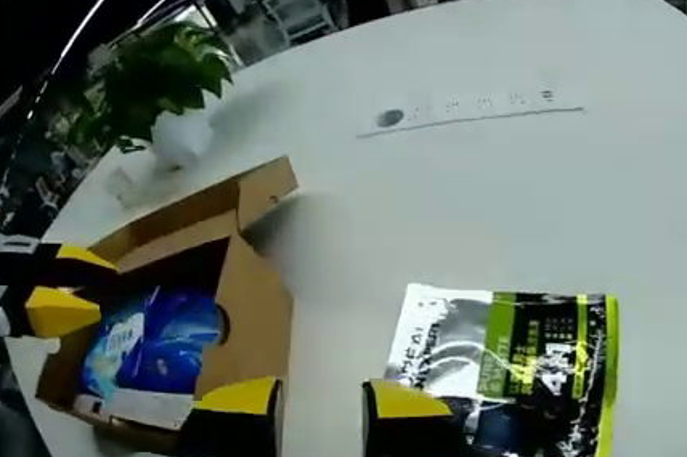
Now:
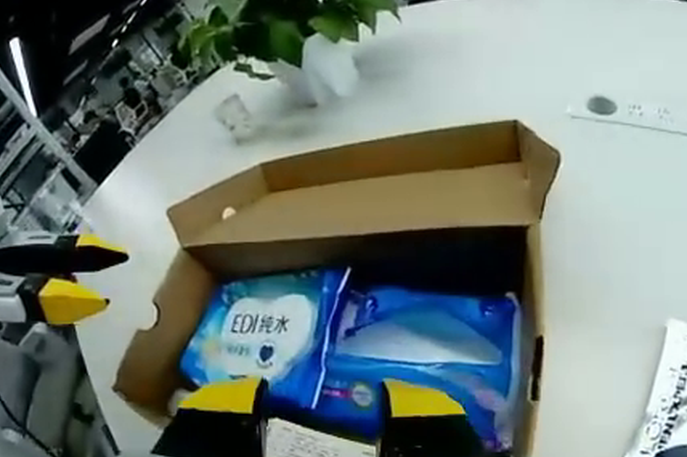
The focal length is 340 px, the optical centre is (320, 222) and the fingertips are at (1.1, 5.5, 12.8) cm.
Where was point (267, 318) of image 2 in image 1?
[124, 333]
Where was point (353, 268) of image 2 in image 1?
[161, 286]
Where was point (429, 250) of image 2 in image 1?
[190, 265]
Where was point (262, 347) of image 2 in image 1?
[122, 352]
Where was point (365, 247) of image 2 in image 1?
[162, 271]
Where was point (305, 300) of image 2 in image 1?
[141, 315]
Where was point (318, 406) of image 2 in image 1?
[143, 379]
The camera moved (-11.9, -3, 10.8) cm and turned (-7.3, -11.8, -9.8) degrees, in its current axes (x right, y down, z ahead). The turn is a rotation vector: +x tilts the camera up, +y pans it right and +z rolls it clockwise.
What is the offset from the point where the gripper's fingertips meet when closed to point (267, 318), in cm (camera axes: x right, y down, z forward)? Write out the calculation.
Match in image 1: (124, 333)
Lens distortion: too large to triangulate
Estimated depth ~ 26.3 cm
Right of the camera ~ -4.3 cm
Down from the camera ~ 7.7 cm
Offset = (right, down, depth) - fingertips = (-4.3, 7.7, 26.3) - (1.1, 5.5, 12.8) = (-5.4, 2.2, 13.5) cm
Between the fingers? no
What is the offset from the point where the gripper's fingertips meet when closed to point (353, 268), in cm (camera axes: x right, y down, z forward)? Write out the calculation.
Match in image 1: (161, 286)
Lens distortion: too large to triangulate
Estimated depth ~ 22.8 cm
Right of the camera = (x - centre x) * depth / focal length = (353 - 320) * 22.8 / 340 = 2.2 cm
Down from the camera = (y - centre y) * depth / focal length = (268 - 222) * 22.8 / 340 = 3.1 cm
Offset = (right, down, depth) - fingertips = (2.2, 3.1, 22.8) - (1.1, 5.5, 12.8) = (1.1, -2.4, 10.0) cm
Between the fingers? no
